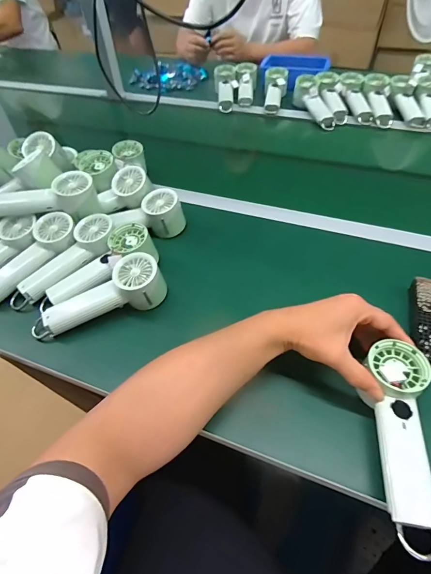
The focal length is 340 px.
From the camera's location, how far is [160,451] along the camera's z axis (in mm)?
343

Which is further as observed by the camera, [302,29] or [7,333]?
[302,29]

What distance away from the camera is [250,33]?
1367 mm

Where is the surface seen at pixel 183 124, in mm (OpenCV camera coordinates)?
(-106, -544, 1136)

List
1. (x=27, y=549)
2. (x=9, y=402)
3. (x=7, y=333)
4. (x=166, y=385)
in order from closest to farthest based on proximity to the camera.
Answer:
(x=27, y=549)
(x=166, y=385)
(x=9, y=402)
(x=7, y=333)

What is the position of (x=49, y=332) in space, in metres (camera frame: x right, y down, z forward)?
(-0.232, 0.063, 0.475)

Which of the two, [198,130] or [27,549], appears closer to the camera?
[27,549]

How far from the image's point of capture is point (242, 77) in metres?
1.02

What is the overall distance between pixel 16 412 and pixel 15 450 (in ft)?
0.16

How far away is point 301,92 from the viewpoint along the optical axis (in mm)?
938

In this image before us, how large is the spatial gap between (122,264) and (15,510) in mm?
307

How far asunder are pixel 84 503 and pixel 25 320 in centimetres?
32.3

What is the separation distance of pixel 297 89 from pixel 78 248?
30.73 inches

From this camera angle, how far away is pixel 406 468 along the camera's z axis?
322 millimetres

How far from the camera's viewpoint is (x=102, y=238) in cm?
52.9

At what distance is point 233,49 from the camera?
1.10m

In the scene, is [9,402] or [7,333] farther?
[7,333]

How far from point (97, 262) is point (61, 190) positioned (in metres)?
0.14

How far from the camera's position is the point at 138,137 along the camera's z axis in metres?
1.17

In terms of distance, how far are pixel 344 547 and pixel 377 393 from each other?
0.24 metres

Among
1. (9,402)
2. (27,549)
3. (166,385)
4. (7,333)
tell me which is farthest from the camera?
(7,333)

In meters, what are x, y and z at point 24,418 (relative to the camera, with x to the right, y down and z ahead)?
(-0.257, 0.177, 0.457)

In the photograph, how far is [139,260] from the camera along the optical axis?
0.49 metres
